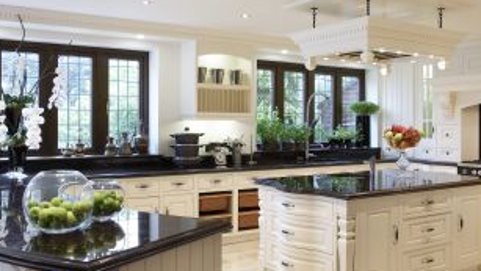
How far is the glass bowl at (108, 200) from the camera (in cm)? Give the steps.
Opposite edges: (107, 180), (107, 219)
Real span ≈ 17.6 cm
Span in the image = 219 - 180 = 39 px
Focal length ≈ 510 px
Depth = focal length × real span / span in the image = 510 × 17.6 / 39 = 230.2 cm
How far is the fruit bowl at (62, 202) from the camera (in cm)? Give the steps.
Opposite edges: (22, 202), (93, 202)
Real span ≈ 28.4 cm
Span in the image = 93 - 22 = 71 px
Depth = focal length × real span / span in the image = 510 × 28.4 / 71 = 204.0 cm
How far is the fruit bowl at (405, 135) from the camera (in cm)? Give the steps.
Opposite edges: (383, 136), (423, 136)
Real span ≈ 38.2 cm
Span in the image = 423 - 383 = 40 px
Depth = focal length × real span / span in the image = 510 × 38.2 / 40 = 487.1 cm
